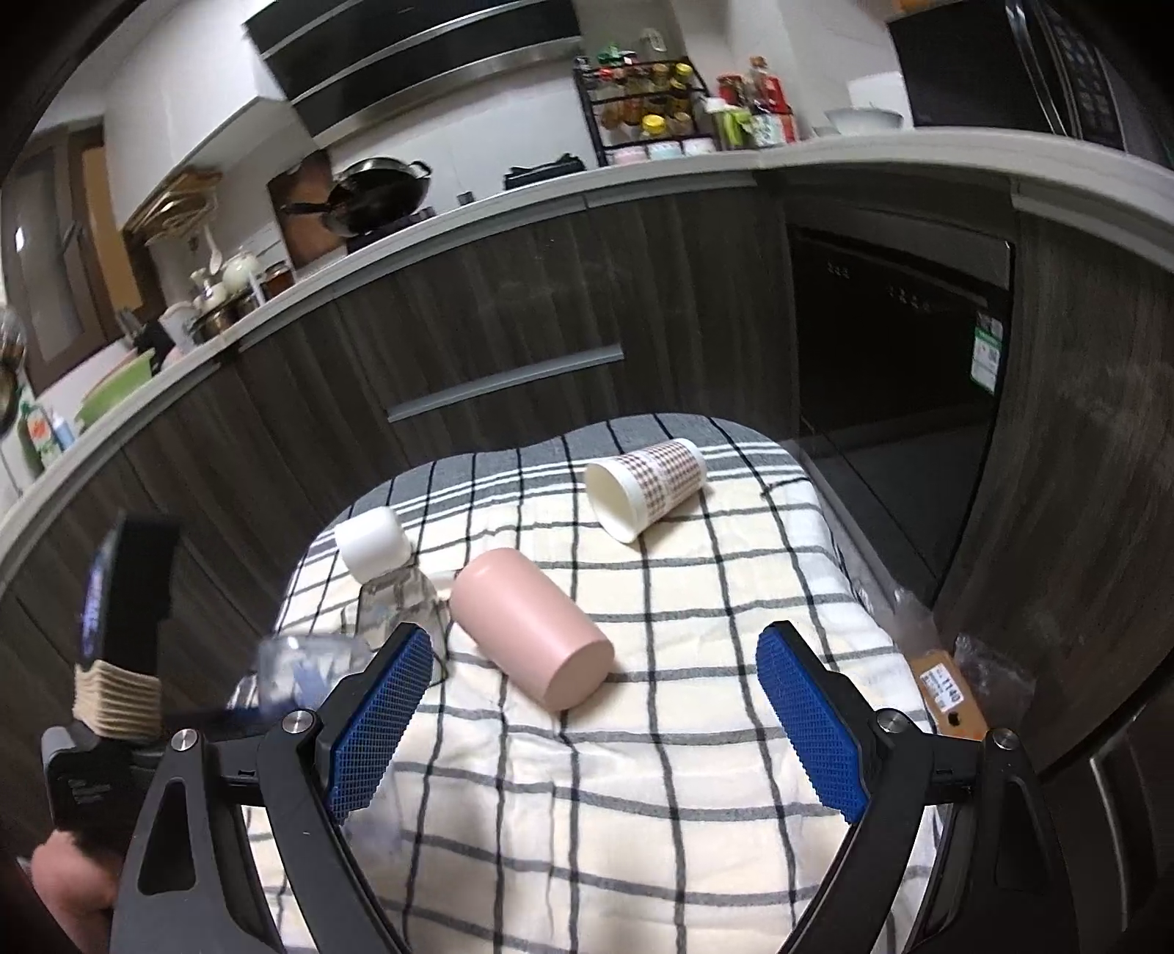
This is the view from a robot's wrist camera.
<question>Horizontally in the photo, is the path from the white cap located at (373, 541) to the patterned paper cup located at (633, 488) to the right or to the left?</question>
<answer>Right.</answer>
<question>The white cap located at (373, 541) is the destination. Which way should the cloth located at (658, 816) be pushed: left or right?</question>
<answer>Left.</answer>
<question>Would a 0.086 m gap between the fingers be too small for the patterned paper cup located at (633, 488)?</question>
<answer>No.</answer>
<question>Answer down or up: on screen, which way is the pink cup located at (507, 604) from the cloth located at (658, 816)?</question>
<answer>Up.</answer>
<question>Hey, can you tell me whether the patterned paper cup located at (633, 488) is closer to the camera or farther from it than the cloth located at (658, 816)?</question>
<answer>Farther.</answer>
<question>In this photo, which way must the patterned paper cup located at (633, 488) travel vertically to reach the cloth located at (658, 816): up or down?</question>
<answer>Down.</answer>
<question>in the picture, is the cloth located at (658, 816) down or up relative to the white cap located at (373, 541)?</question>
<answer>Down.</answer>
